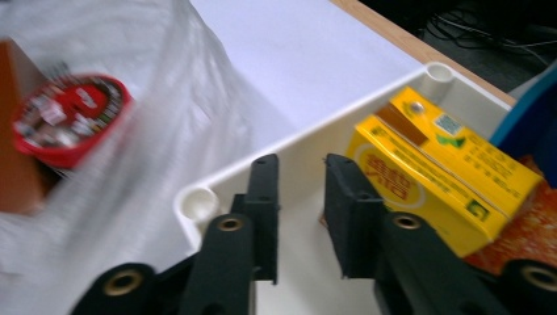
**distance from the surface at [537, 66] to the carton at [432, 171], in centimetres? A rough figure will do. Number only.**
181

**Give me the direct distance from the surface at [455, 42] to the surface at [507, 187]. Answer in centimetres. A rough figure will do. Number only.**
172

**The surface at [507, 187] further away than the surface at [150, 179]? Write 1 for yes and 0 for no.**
0

